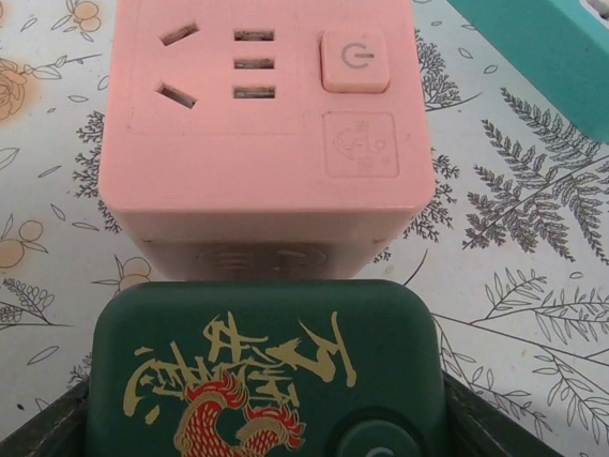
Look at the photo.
From the viewpoint of this photo, the pink cube located at (261, 113) is 8.4 cm away.
Between the green cube located at (261, 370) and the point at (577, 97), the one that lies farther from the camera is the point at (577, 97).
The point at (198, 207) is at a depth of 7.8 cm.
Measured from the camera, the point at (535, 224) is 18.0 cm away.
